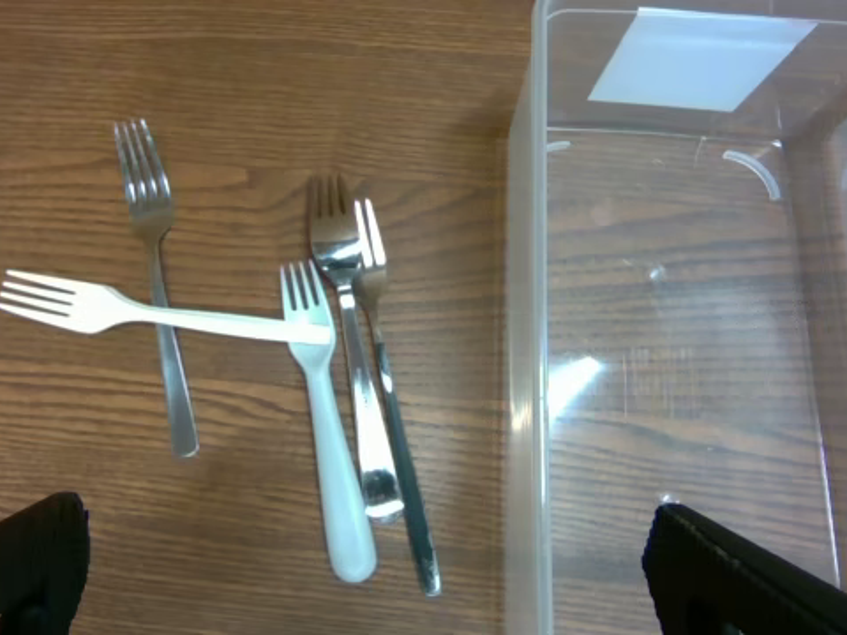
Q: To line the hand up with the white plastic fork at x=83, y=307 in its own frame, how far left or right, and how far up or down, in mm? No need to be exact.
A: Left by 153 millimetres, down by 56 millimetres
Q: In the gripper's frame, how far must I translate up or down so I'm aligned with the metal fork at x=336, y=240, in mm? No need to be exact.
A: Down by 25 millimetres
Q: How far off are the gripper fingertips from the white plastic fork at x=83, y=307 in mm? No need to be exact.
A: 262 millimetres
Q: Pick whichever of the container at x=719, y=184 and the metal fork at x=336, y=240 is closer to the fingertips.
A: The metal fork
